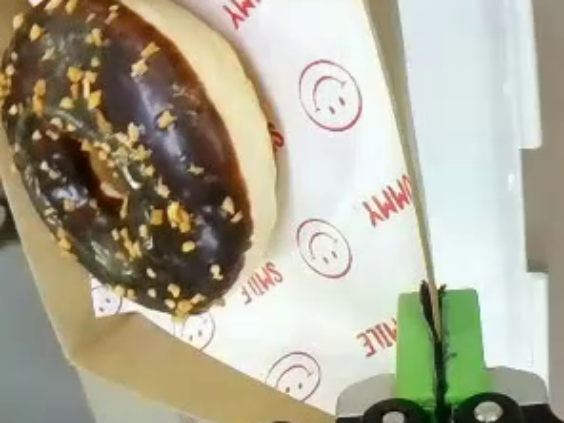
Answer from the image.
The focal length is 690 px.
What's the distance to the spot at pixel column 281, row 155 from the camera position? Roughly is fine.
0.17 m.

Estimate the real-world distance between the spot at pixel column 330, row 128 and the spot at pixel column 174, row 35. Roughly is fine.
0.04 m.

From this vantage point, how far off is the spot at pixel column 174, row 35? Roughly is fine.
0.15 m.

